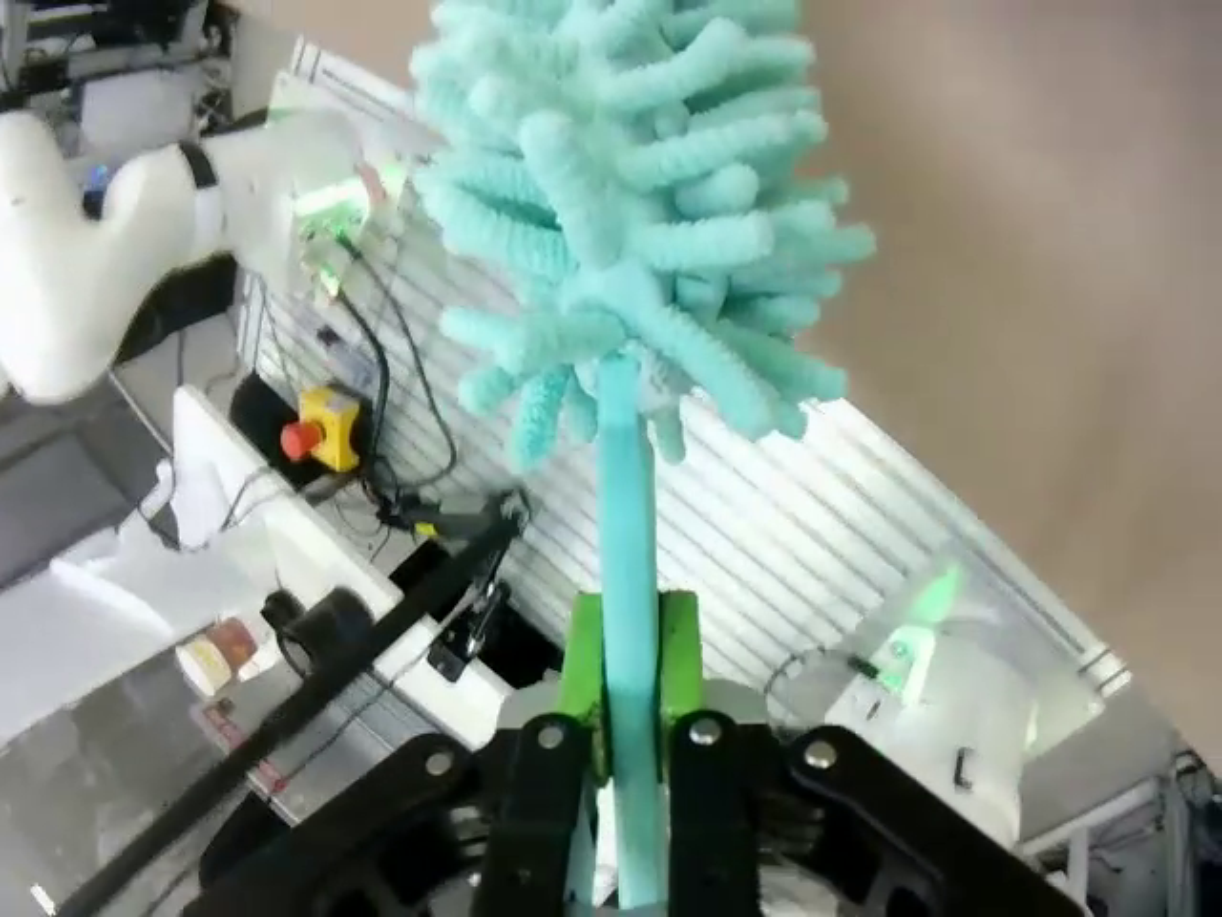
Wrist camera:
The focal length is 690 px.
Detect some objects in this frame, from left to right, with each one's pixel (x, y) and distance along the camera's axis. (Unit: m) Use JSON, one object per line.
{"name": "black cylindrical object", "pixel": [340, 619], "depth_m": 0.767}
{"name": "black metal pole", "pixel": [434, 591], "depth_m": 0.502}

